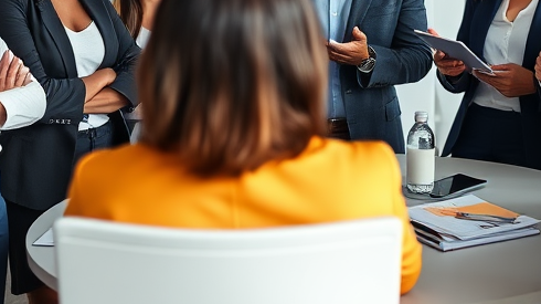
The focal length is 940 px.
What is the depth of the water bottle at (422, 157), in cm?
229.5
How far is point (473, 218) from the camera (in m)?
1.982
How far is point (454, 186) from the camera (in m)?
2.318
